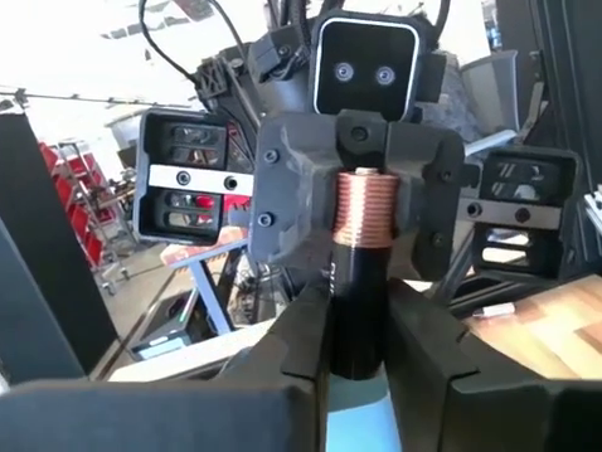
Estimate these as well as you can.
- Can you estimate how long the copper-and-dark battery is?
- 4.8 centimetres
- Check whether the width of the copper-and-dark battery is under 3 centimetres.
- Yep
